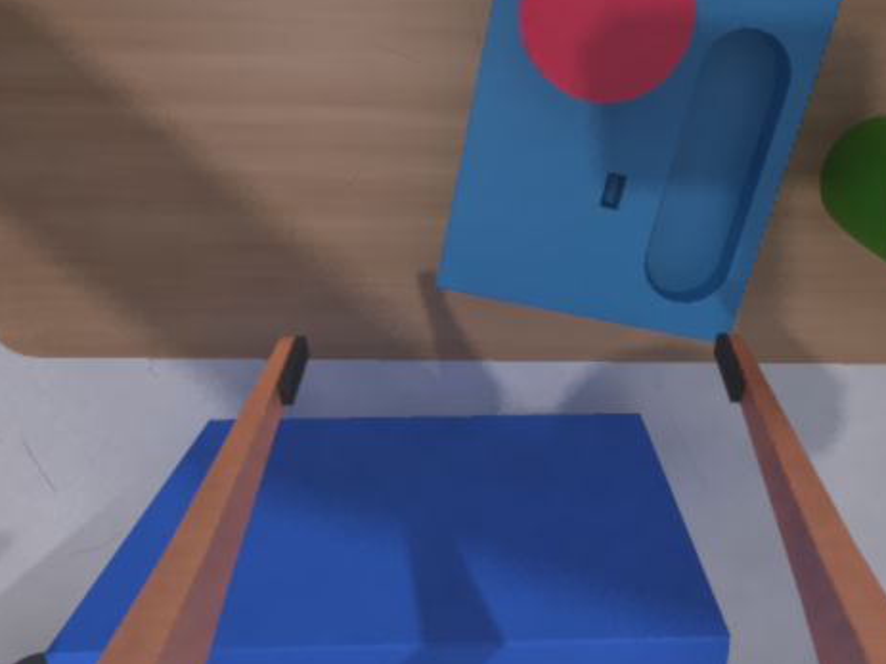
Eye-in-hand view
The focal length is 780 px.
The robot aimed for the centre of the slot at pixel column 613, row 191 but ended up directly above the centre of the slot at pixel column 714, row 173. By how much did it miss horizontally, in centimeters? around 3.0 centimetres
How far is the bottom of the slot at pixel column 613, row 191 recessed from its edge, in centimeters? around 1.0 centimetres
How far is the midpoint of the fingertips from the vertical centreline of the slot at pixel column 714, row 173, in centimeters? around 6.7 centimetres
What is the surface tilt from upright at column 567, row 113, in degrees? around 90 degrees
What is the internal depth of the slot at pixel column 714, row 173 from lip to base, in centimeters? around 1.1 centimetres
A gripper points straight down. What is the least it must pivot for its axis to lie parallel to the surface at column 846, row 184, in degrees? around 3 degrees
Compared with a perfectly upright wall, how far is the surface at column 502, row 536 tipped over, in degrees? around 0 degrees
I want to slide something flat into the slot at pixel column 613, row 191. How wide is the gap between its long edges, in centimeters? around 0.6 centimetres
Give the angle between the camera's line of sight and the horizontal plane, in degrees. around 68 degrees
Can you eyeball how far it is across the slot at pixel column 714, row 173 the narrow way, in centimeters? around 2.7 centimetres
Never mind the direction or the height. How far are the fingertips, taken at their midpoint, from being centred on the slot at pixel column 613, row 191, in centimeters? around 3.8 centimetres
